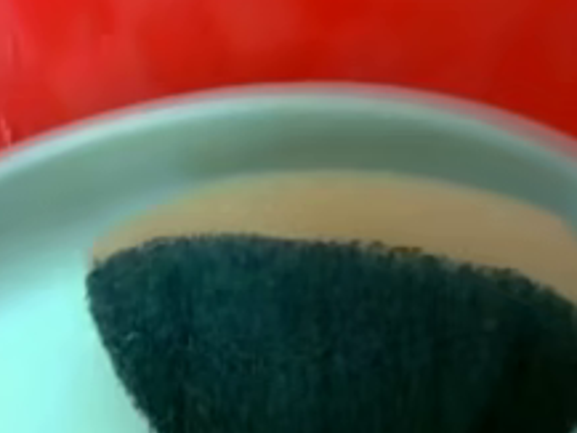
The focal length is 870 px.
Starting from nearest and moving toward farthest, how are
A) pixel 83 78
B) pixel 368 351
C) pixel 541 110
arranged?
pixel 368 351
pixel 83 78
pixel 541 110

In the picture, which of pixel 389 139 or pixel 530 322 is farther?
pixel 389 139

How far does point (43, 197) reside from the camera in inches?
4.49

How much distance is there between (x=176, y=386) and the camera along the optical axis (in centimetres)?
8.1

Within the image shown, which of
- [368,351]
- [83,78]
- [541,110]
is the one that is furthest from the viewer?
[541,110]

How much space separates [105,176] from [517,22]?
0.241 feet

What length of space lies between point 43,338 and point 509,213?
0.074 meters

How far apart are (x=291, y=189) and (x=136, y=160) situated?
0.073ft

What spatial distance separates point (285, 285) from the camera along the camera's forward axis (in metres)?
0.081

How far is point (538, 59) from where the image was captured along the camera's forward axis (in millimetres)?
145

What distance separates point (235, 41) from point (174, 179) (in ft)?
0.078

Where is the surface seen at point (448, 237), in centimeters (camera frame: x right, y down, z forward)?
(2.5, 0.3, 13.2)

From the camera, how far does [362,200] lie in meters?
0.128

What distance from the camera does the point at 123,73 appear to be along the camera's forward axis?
12.3 centimetres

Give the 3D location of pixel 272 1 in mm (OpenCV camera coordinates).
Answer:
(-2, -32, 130)

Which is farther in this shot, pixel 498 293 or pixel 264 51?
pixel 264 51

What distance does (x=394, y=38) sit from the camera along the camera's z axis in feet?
0.449

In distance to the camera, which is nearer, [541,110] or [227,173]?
[227,173]

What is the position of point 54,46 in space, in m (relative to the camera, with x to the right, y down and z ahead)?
(-0.032, -0.023, 0.120)

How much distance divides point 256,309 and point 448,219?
0.060 meters

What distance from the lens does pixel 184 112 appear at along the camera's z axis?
0.120 metres

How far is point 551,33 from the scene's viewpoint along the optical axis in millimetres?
146
